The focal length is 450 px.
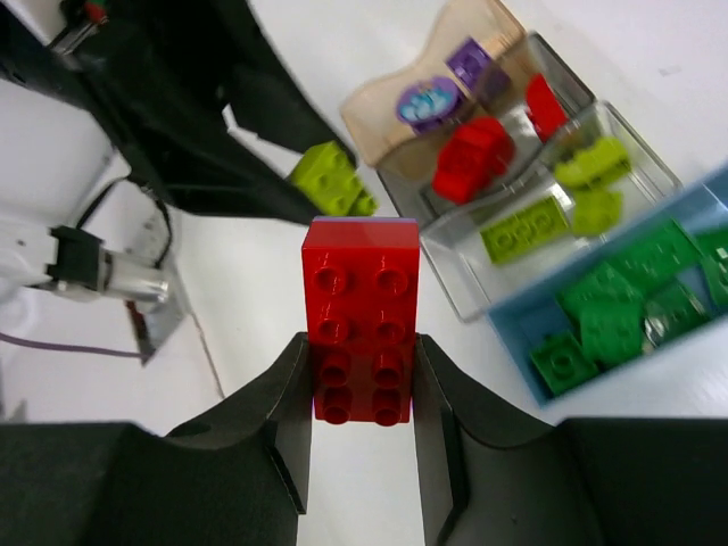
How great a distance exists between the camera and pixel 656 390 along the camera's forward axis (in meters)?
0.30

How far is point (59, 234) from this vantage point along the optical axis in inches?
21.04

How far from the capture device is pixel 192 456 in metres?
0.04

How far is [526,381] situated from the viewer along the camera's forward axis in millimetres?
285

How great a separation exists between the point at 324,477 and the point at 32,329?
806mm

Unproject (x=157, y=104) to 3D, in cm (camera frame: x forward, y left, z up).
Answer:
(17.6, 8.5, 6.9)

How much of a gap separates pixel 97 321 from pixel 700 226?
2.732ft

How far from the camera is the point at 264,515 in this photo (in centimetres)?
7.1

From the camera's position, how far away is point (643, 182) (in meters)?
0.32

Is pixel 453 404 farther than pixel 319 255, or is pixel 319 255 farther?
pixel 319 255

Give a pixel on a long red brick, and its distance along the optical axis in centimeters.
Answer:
(362,283), 12.3 centimeters

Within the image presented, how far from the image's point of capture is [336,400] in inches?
5.40

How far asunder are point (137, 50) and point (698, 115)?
1.154 ft

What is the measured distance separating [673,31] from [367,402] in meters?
0.37

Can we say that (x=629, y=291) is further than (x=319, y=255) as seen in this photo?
Yes

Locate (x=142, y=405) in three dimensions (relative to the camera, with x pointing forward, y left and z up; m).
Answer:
(0.639, 0.331, -0.183)

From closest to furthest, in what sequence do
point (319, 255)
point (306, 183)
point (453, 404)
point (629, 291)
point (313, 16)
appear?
point (453, 404)
point (319, 255)
point (306, 183)
point (629, 291)
point (313, 16)

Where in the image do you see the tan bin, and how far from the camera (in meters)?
(449,51), 0.408 meters

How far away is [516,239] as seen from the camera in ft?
1.15
